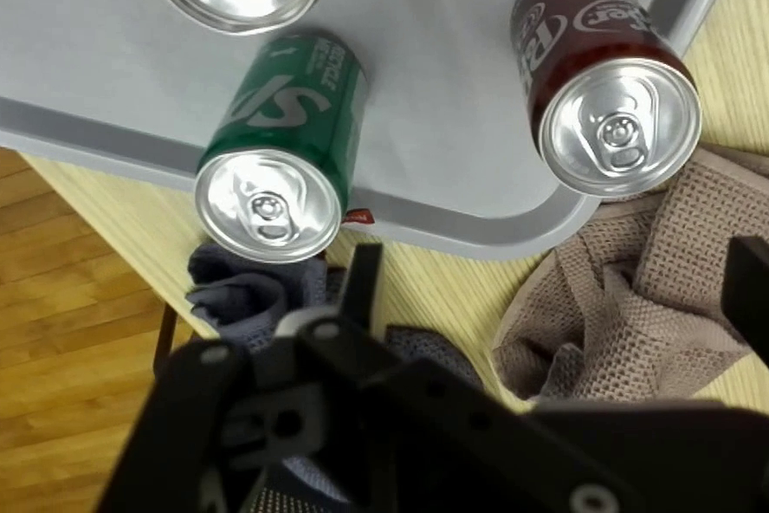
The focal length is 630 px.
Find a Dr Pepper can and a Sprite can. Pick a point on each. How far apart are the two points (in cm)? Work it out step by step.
Dr Pepper can: pixel (612, 81), depth: about 20.3 cm
Sprite can: pixel (283, 140), depth: about 22.1 cm
Difference across the image: about 11.1 cm
Depth difference = 22.1 - 20.3 = 1.8 cm
Straight-line distance = sqrt(difference across the image^2 + depth difference^2) = sqrt(11.1^2 + 1.8^2) = 11.2 cm
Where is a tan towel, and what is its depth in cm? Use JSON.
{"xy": [656, 296], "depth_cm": 33.3}
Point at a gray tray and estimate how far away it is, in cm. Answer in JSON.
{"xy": [439, 123], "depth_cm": 32.9}
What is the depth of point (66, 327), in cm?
148.5
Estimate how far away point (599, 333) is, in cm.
35.7
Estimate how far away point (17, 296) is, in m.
1.43
